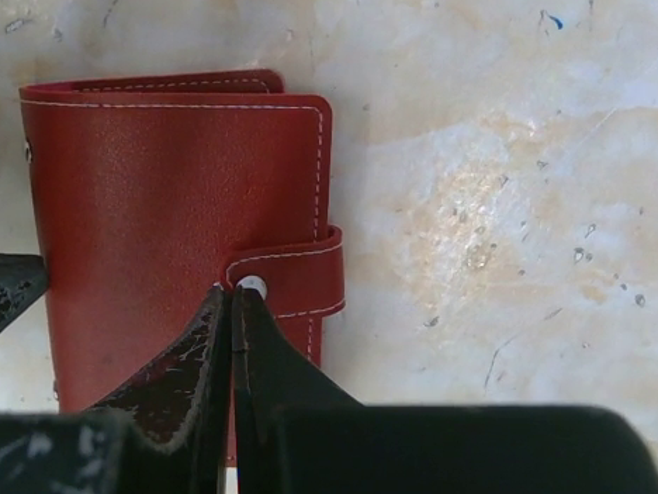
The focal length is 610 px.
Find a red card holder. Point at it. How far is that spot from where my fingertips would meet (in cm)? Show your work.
Where the fingertips would meet: at (235, 297), depth ~ 14.9 cm
Red card holder: at (179, 161), depth ~ 15.0 cm
Ahead = object depth - fingertip depth = 15.0 - 14.9 = 0.1 cm
Right of the fingertips ~ -1.4 cm
Down from the fingertips ~ -3.3 cm
Total distance = sqrt(ahead**2 + right**2 + down**2) = sqrt(0.1**2 + (-1.4)**2 + (-3.3)**2) = 3.6 cm
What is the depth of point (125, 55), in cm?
16.6
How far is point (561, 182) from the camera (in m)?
0.158
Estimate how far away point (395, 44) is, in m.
0.155
